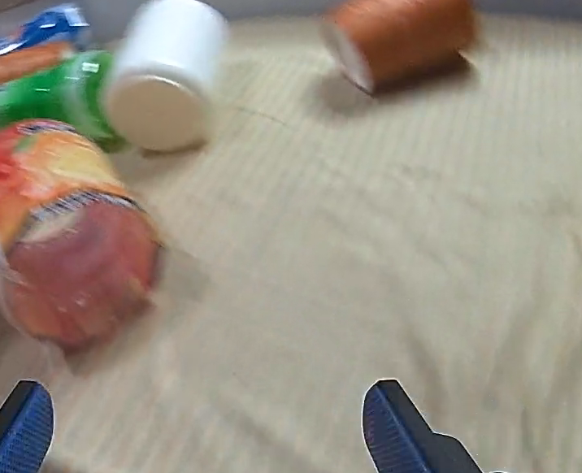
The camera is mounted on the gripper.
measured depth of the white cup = 27.1cm.
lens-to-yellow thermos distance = Can't see any yellow thermos.
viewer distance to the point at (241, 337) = 21.7cm.
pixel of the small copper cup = (396, 32)
